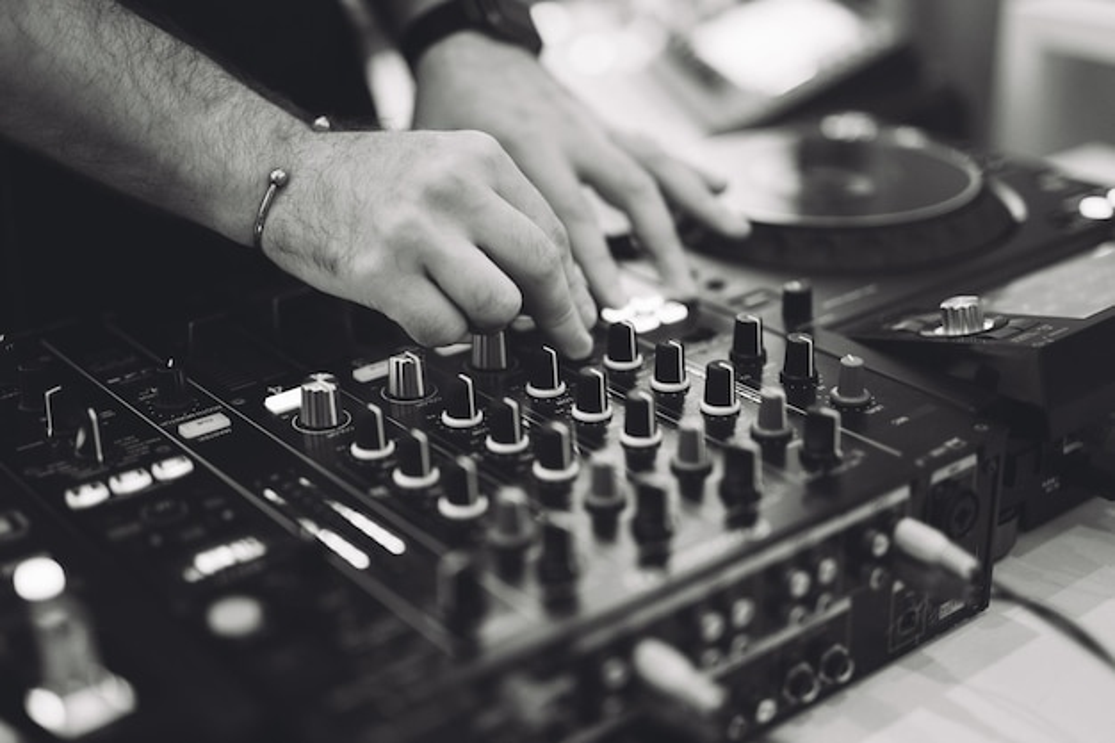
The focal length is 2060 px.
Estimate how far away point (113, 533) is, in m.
0.911
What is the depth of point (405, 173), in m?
1.014
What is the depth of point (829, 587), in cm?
93.2
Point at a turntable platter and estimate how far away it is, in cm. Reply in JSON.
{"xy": [854, 196], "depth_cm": 125.8}
